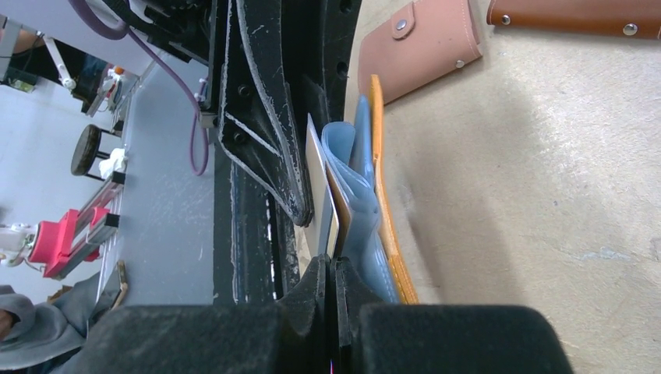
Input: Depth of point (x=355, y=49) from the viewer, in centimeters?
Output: 35.8 centimeters.
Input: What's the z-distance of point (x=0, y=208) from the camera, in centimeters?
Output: 223.5 centimeters.
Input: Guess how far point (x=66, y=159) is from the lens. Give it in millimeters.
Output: 2601 millimeters.
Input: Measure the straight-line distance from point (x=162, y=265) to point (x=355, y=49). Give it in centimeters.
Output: 44.2 centimeters.
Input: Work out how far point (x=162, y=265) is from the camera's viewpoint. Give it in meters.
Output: 0.539 meters.
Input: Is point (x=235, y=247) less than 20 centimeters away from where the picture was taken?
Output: No.
